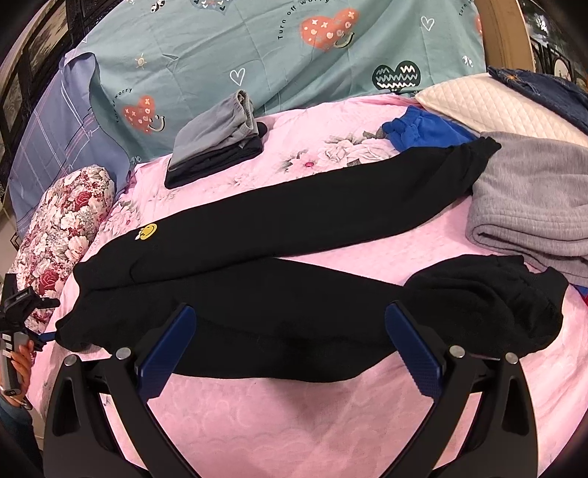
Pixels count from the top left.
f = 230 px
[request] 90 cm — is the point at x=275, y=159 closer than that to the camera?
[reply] Yes
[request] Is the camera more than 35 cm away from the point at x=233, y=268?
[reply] No
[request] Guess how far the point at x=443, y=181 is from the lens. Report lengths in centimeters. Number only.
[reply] 23
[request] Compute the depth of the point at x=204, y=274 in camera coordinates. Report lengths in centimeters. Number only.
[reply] 25
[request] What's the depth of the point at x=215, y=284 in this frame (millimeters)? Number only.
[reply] 236
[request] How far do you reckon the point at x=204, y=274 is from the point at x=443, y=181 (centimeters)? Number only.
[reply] 31
